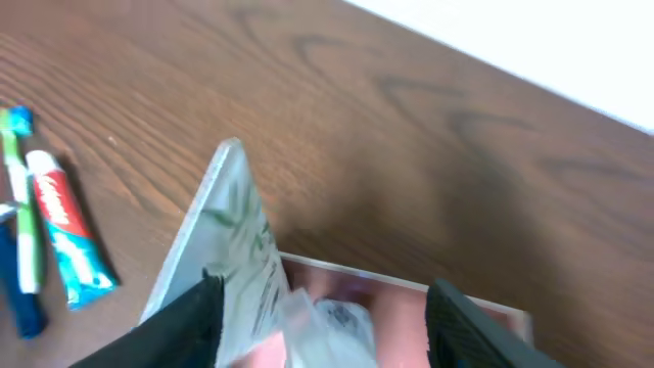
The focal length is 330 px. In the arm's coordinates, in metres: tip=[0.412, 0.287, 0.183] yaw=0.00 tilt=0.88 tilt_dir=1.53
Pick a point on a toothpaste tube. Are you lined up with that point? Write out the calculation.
Toothpaste tube: at (89, 281)
Spot straight below the gripper: (314, 329)
Gap right in the picture ≈ -0.179 m
Gap up in the picture ≈ 0.033 m
Picture right, in the arm's axes = (cos(yaw), sin(yaw)) = (cos(0.00), sin(0.00)) = (1.000, 0.000)
Picture up, in the arm's axes = (-sin(yaw), cos(yaw)) = (0.000, 1.000)
Move = gap right · picture right + gap up · picture up = -0.179 · (1.000, 0.000) + 0.033 · (0.000, 1.000) = (-0.179, 0.033) m
Target = tip + move = (0.412, 0.287) + (-0.179, 0.033) = (0.233, 0.320) m
Length of the move = √((-0.179)² + 0.033²) = 0.182 m
Lined up (within 0.02 m)? 0.182 ≥ 0.02, so no
